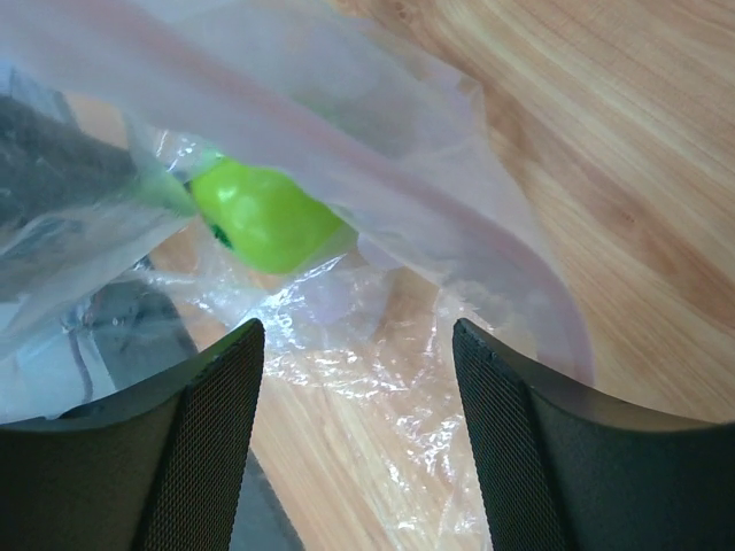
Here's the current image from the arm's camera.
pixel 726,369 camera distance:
14.7 centimeters.
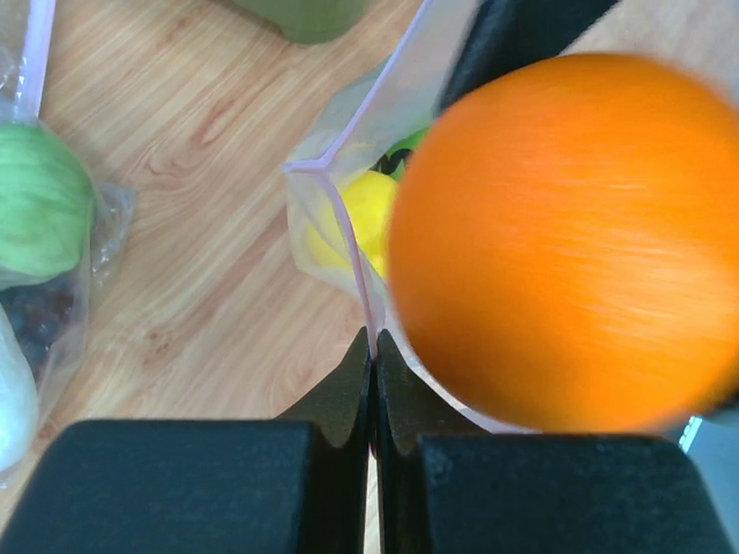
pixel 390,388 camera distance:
9.6 centimeters.
